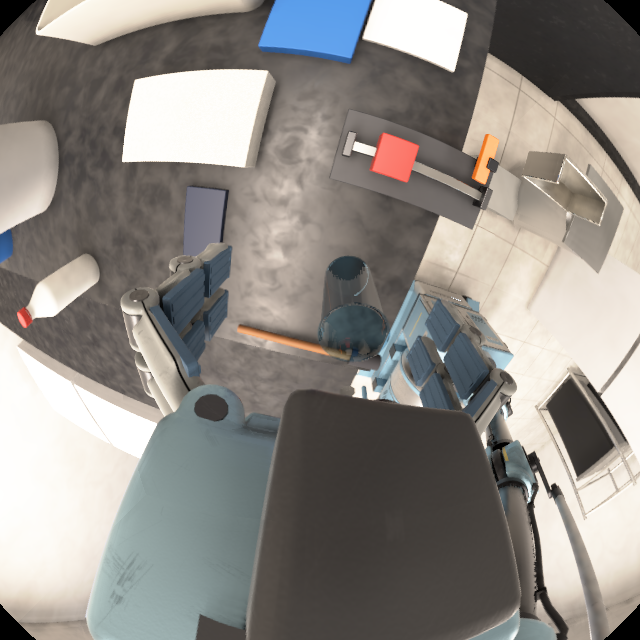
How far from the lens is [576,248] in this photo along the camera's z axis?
632 millimetres

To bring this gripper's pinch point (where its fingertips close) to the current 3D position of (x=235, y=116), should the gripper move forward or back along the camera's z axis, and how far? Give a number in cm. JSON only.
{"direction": "forward", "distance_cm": 9.5}

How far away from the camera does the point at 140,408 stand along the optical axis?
870 millimetres

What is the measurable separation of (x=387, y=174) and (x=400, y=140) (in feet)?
0.165

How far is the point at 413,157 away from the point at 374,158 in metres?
0.051

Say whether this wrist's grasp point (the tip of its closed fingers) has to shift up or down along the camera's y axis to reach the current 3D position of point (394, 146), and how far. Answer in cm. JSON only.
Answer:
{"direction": "up", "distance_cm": 21.0}

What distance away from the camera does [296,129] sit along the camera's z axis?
0.964ft

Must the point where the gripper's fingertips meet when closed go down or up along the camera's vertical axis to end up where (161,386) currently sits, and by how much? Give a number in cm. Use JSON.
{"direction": "down", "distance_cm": 2.6}

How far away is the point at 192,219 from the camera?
1.171 feet

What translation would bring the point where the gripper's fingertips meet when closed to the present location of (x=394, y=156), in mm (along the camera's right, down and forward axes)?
(89, -199, 122)

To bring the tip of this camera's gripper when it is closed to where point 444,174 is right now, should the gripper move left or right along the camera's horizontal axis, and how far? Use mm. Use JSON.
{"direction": "right", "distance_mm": 168}

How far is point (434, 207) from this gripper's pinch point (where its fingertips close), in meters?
0.296

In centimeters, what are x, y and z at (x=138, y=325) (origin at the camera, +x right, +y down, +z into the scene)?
(-6.0, 0.2, 7.1)

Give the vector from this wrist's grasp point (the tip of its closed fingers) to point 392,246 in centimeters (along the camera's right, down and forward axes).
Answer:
(10.9, -10.8, 23.5)

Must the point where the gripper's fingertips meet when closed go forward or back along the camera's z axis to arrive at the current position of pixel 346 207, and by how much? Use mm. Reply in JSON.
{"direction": "forward", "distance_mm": 207}

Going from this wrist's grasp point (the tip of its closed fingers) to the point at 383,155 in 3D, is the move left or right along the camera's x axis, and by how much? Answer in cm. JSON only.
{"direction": "right", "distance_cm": 7.4}

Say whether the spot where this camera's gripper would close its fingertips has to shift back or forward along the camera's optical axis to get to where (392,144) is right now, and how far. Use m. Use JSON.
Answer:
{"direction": "forward", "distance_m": 0.113}

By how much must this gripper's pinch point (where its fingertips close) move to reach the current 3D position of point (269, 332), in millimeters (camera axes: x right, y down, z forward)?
(-100, 31, 329)

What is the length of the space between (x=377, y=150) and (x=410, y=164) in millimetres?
46

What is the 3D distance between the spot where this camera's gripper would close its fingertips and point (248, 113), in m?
0.285
